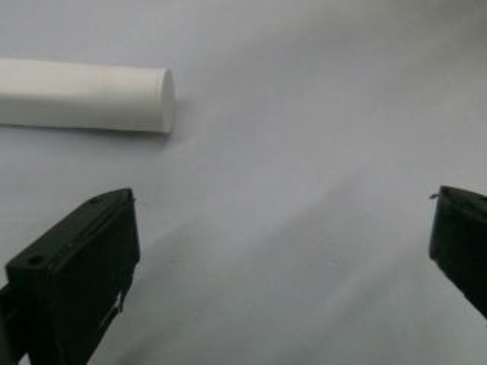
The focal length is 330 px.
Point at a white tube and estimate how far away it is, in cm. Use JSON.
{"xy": [54, 92], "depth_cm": 11.8}
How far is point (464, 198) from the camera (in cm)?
7.8
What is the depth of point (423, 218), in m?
0.131
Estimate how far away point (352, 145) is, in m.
0.144
